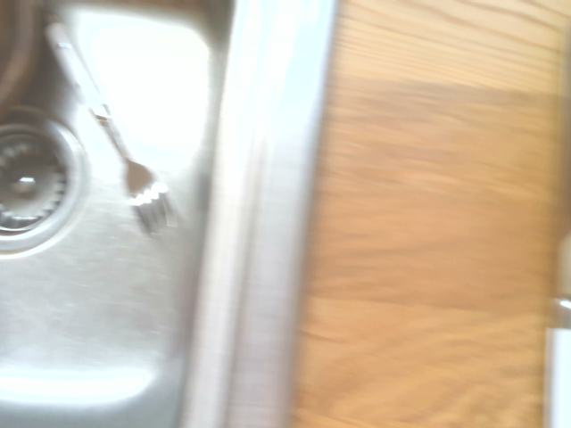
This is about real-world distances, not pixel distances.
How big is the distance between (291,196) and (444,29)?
3.91 inches

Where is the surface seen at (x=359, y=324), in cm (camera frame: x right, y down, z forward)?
(3.0, 4.8, 22.7)

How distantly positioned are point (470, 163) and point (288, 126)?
8.0 cm

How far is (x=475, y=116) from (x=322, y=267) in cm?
9.3

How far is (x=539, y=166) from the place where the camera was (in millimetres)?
235

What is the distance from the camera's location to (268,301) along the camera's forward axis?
0.226 metres

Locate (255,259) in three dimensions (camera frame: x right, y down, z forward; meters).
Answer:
(-0.013, 0.021, 0.227)

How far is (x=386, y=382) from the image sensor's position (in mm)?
226

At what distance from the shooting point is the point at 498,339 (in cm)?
22.9

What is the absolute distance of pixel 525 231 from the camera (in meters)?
0.233

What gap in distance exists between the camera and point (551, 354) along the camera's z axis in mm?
222

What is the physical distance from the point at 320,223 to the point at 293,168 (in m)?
0.026

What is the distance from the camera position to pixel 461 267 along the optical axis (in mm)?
230

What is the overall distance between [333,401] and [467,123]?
0.430 feet

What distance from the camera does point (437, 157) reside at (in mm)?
233

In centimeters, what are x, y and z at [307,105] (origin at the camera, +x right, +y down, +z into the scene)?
(0.9, -4.4, 23.2)

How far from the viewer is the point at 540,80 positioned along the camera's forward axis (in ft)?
0.780
